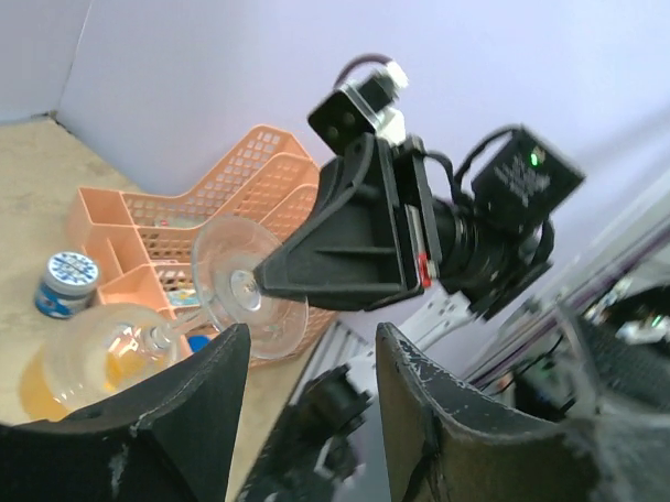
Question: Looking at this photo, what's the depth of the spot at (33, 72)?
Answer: 0.798 m

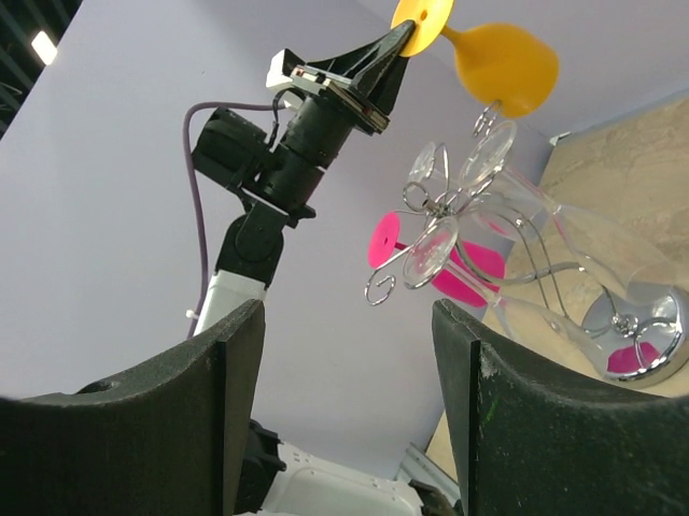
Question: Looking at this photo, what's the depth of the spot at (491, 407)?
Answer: 0.087 m

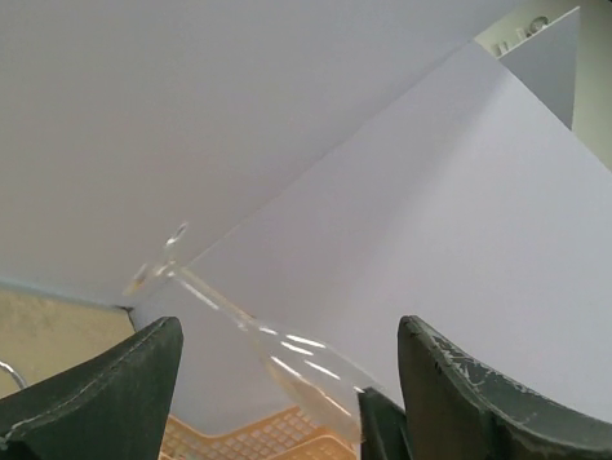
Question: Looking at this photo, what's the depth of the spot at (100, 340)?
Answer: 0.926 m

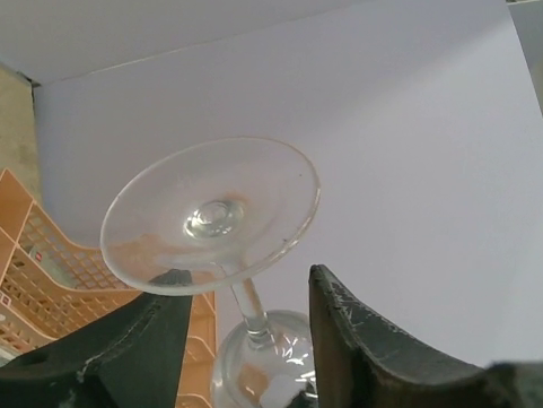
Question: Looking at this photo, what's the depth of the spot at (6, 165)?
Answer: 0.709 m

